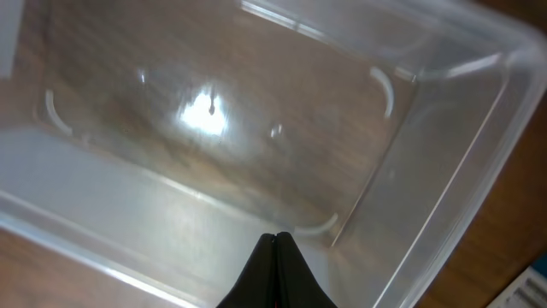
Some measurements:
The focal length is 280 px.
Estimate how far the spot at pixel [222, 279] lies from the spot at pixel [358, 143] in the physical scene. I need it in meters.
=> 0.176 m
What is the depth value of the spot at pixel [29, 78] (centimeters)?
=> 24.1 cm
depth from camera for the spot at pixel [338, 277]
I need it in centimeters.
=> 24.3 cm
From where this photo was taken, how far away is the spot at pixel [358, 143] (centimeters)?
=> 22.2 cm
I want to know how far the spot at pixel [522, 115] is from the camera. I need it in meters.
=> 0.204 m
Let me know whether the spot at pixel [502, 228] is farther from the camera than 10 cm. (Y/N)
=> Y
